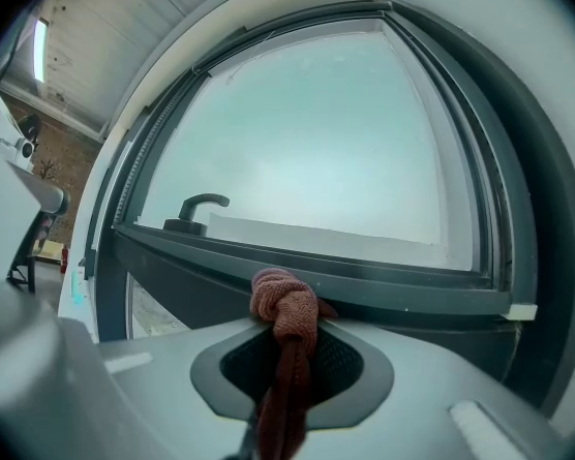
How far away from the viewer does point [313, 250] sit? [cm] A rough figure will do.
Somewhere near 18 centimetres.
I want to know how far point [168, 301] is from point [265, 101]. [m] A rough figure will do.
That's roughly 0.42 metres.
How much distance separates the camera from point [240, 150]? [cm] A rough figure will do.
I'd estimate 28 centimetres.
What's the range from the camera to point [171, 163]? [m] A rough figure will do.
0.42 metres from the camera.
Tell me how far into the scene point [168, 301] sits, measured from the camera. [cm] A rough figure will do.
Roughly 17 centimetres.
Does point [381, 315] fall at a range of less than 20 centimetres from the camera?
yep
